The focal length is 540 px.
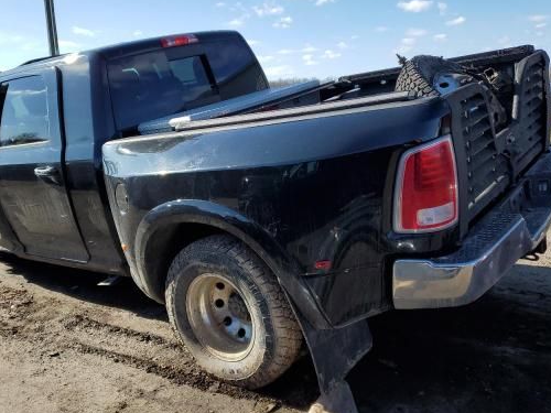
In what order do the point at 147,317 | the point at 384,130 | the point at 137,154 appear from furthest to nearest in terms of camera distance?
the point at 147,317 → the point at 137,154 → the point at 384,130

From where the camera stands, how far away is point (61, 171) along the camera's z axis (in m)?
3.70

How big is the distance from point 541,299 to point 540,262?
88 cm

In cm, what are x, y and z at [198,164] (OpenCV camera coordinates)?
(-40, -22, 279)

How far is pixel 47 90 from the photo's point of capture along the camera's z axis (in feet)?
12.6

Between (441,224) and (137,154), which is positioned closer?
(441,224)

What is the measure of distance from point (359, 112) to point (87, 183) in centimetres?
203

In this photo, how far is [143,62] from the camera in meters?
3.90

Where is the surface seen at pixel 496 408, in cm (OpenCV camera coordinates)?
(109, 100, 272)

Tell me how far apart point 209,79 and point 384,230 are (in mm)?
2531

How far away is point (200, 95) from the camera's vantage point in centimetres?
425

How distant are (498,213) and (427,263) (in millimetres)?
801

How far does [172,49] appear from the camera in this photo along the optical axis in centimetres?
414

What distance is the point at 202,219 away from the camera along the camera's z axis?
9.28 ft

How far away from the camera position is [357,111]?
2.42m

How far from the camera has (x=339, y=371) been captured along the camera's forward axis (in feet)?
8.97

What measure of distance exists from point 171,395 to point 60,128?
201cm

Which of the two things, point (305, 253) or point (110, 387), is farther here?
point (110, 387)

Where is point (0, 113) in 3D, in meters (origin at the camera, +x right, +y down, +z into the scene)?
(-2.35, -0.79, 4.47)

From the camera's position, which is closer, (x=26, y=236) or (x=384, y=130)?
(x=384, y=130)

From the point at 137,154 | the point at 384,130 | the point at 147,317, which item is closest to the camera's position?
the point at 384,130

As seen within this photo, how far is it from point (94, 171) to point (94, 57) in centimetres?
80

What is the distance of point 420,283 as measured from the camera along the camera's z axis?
237 centimetres
